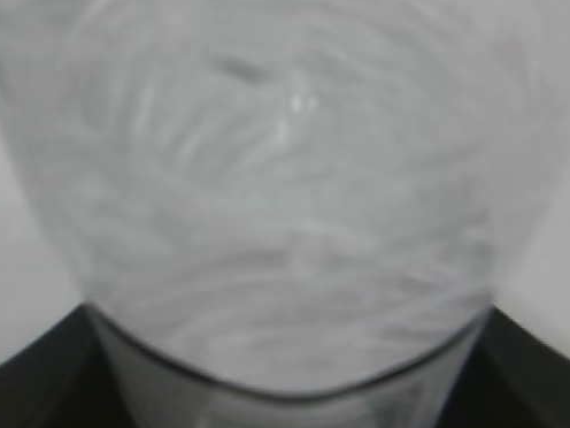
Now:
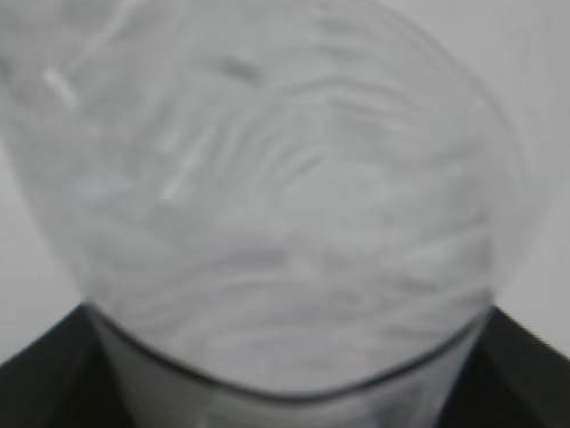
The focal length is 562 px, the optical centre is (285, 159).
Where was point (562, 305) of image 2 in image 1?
[569, 171]
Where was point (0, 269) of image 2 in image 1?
[23, 251]
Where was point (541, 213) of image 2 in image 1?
[529, 85]
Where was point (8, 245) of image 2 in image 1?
[25, 229]
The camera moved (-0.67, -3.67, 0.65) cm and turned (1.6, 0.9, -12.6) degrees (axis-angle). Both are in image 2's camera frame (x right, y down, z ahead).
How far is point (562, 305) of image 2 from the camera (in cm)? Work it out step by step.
In image 1: (569, 171)
Lens distortion: small
Without the rotation = (569, 171) rotated by (-1.6, -0.9, 12.6) degrees = (548, 247)
Parallax in y = 247 - 305 = -58 px
Pixels from centre = 247 - 159 = 88 px
Depth = (focal length · move down - pixels from centre · move ahead) / parallax = (562 · (-3.67) - 88 · 0.65) / (-58) = (-2062.54 - 57.2) / (-58) = -2119.74 / (-58) = 36.5 cm
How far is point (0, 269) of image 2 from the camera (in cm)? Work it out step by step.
In image 1: (23, 251)
Lens distortion: small
Without the rotation = (23, 251) rotated by (-1.6, -0.9, 12.6) degrees = (-4, 207)
Parallax in y = 207 - 269 = -62 px
Pixels from centre = 207 - 159 = 48 px
Depth = (focal length · move down - pixels from centre · move ahead) / parallax = (562 · (-3.67) - 48 · 0.65) / (-62) = (-2062.54 - 31.2) / (-62) = -2093.74 / (-62) = 33.8 cm
